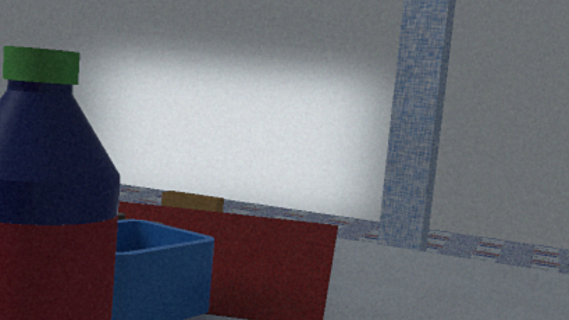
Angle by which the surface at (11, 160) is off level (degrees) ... 56 deg
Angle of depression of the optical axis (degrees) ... 5 deg
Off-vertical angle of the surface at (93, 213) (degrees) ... 0 deg
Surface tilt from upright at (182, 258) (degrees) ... 0 deg
